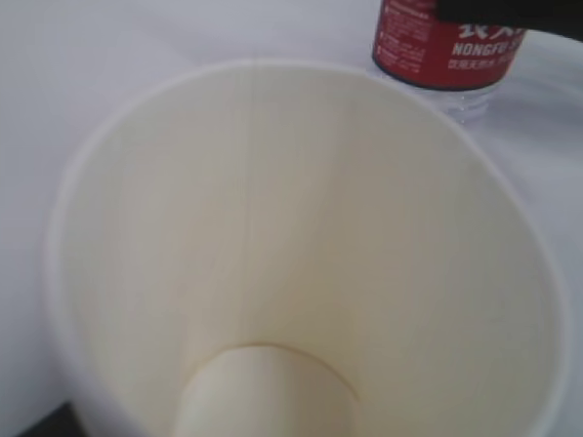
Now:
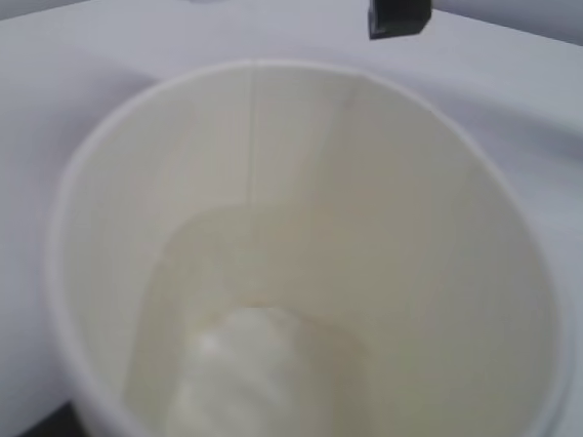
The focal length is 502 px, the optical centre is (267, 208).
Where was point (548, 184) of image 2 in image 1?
out of view
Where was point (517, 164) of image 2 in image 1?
out of view
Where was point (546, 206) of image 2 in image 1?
out of view
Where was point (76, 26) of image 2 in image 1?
out of view
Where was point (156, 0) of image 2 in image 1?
out of view
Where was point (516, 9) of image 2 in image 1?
out of view
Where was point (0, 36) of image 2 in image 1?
out of view
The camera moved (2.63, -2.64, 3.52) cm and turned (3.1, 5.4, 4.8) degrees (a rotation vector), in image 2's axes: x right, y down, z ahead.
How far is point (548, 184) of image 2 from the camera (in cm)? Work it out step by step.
In image 1: out of view, so can't triangulate
Estimated depth ≈ 28.0 cm
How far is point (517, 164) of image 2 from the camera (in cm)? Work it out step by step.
In image 1: out of view, so can't triangulate
Estimated depth ≈ 29.4 cm
